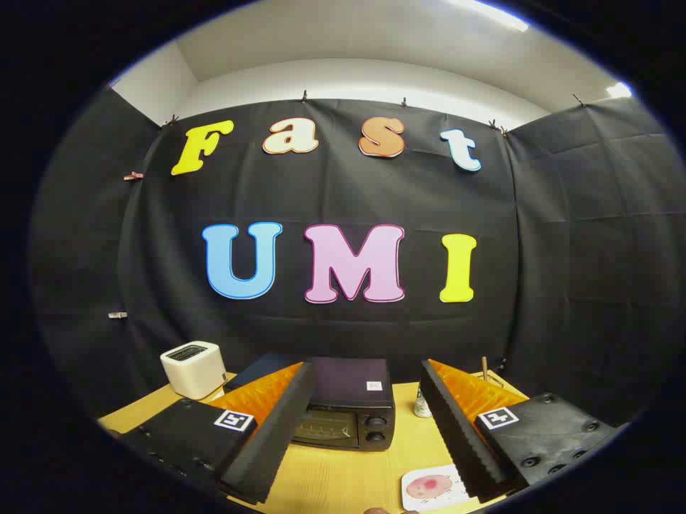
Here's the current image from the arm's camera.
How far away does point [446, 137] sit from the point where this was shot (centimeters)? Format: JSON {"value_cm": 91.7}
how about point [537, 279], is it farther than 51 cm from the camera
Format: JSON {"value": true}
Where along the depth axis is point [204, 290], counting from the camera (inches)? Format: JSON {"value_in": 31.5}
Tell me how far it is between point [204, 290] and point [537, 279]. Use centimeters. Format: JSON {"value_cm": 139.8}
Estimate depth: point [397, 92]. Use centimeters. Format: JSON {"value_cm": 95.1}
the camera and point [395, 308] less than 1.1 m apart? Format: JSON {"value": true}
